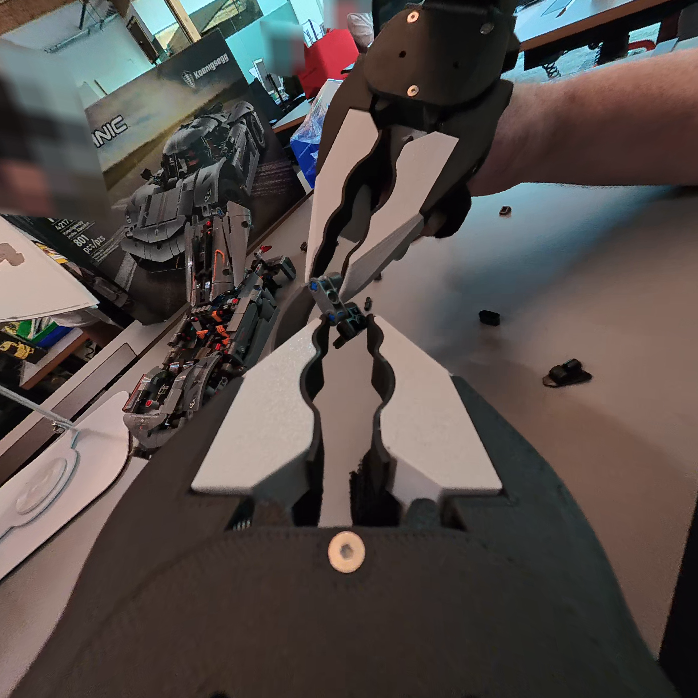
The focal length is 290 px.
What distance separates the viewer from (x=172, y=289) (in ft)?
1.680

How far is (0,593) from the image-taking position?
10.89 inches

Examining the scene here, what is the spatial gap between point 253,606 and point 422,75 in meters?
0.215

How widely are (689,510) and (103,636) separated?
7.99 inches

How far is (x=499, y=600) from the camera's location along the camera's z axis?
0.044 metres

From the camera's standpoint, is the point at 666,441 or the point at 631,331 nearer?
the point at 666,441

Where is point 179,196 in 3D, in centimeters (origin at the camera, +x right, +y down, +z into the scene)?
(-27.5, -24.7, 47.4)

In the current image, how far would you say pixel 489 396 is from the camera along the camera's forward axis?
0.194 m

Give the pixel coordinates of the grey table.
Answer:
(528, 434)

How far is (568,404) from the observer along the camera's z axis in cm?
17.1

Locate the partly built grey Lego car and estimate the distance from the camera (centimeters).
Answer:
[212,340], 32.7 centimeters

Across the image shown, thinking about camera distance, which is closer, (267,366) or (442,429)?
(442,429)

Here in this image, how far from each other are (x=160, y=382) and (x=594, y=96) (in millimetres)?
429

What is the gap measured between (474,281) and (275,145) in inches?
19.48

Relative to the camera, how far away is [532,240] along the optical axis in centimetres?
26.3

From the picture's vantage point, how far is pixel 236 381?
0.302 feet

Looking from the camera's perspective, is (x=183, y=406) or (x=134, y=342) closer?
(x=183, y=406)

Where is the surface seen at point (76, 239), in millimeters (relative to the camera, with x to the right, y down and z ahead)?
(-383, -155, 412)

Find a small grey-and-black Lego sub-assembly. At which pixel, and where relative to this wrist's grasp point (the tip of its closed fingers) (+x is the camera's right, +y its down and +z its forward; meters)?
[334, 302], offset (-0.007, -0.005, -0.022)

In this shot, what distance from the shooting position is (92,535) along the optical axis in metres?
0.272
